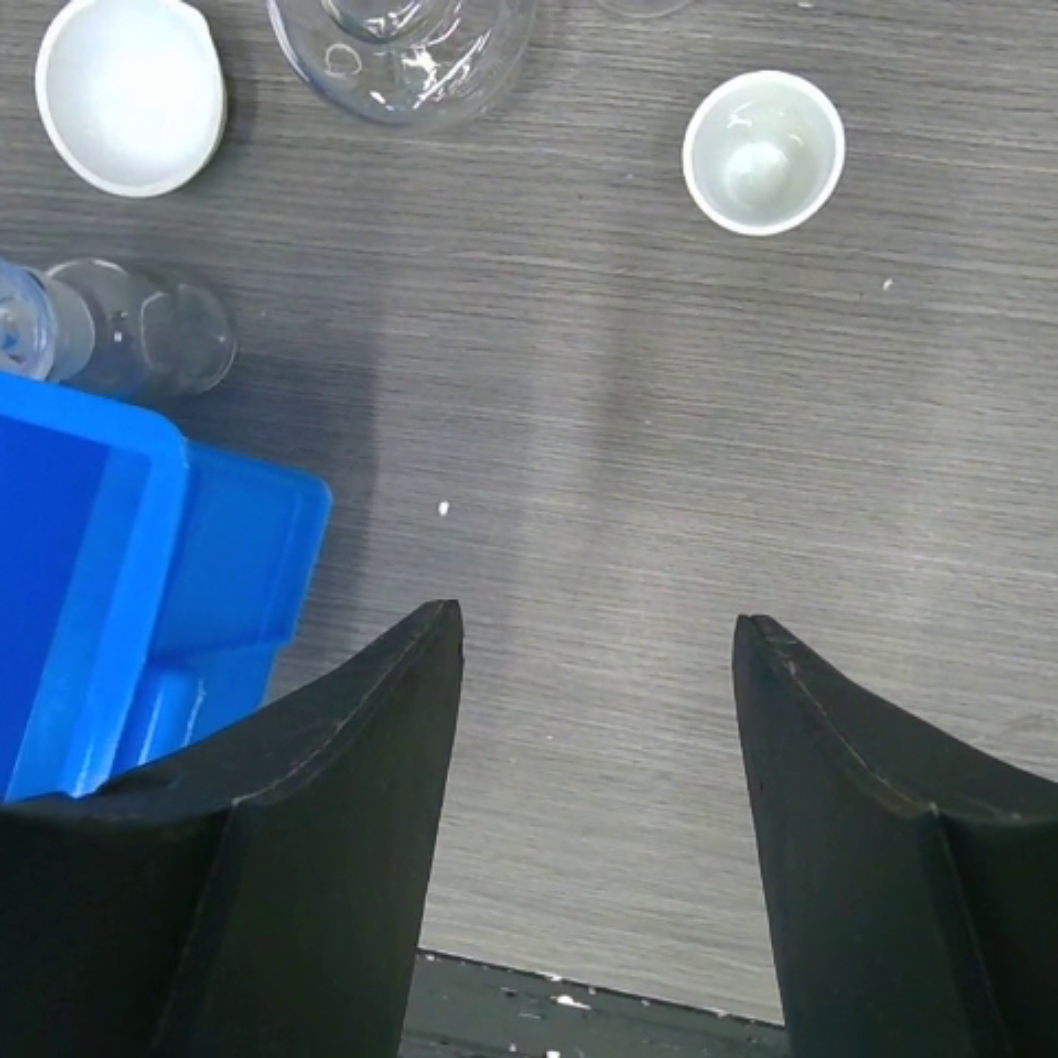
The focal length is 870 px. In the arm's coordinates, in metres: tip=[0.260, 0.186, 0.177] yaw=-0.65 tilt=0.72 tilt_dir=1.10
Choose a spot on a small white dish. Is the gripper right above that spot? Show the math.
Small white dish: at (128, 82)
Going straight down, the gripper lands at: (669, 502)
Offset right in the image ≈ -0.182 m
Offset up in the image ≈ 0.140 m
Image right, in the arm's axes = (cos(yaw), sin(yaw)) = (cos(-0.65), sin(-0.65)) = (0.796, -0.605)
Image up, in the arm's axes = (-sin(yaw), cos(yaw)) = (0.605, 0.796)
Move = offset right × image right + offset up × image up = -0.182 × (0.796, -0.605) + 0.140 × (0.605, 0.796) = (-0.060, 0.222) m
New position = tip + move = (0.260, 0.186) + (-0.060, 0.222) = (0.200, 0.408) m
Distance to move = √((-0.060)² + 0.222²) = 0.230 m
Lined up (within 0.02 m)? 0.230 ≥ 0.02, so no
